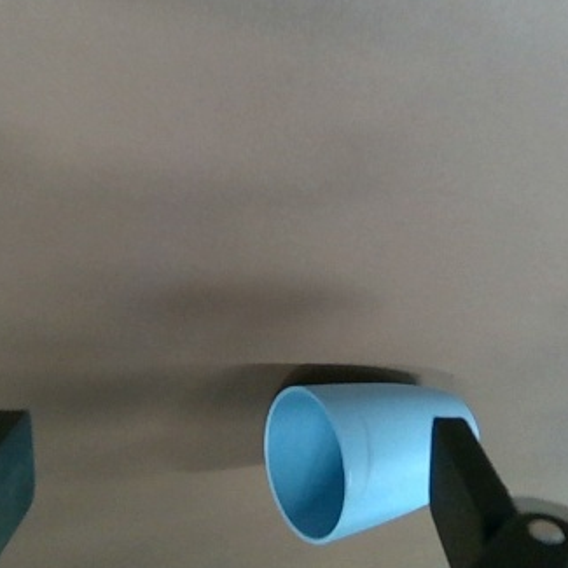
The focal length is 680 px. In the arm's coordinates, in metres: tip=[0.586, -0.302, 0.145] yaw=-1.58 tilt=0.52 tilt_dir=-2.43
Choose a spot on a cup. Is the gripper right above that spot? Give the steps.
Cup: pixel (346, 462)
Going straight down, the gripper lands at: (125, 196)
Gap right in the image ~ 0.076 m
Gap up in the image ~ -0.122 m
Image right, in the arm's axes = (cos(yaw), sin(yaw)) = (cos(-1.58), sin(-1.58)) = (-0.009, -1.000)
Image up, in the arm's axes = (-sin(yaw), cos(yaw)) = (1.000, -0.009)
Move = gap right * image right + gap up * image up = 0.076 * (-0.009, -1.000) + (-0.122) * (1.000, -0.009) = (-0.123, -0.075) m
Target = tip + move = (0.586, -0.302) + (-0.123, -0.075) = (0.463, -0.377) m
Length of the move = sqrt((-0.123)**2 + (-0.075)**2) = 0.144 m
Lined up (within 0.02 m)? 0.144 >= 0.02, so no
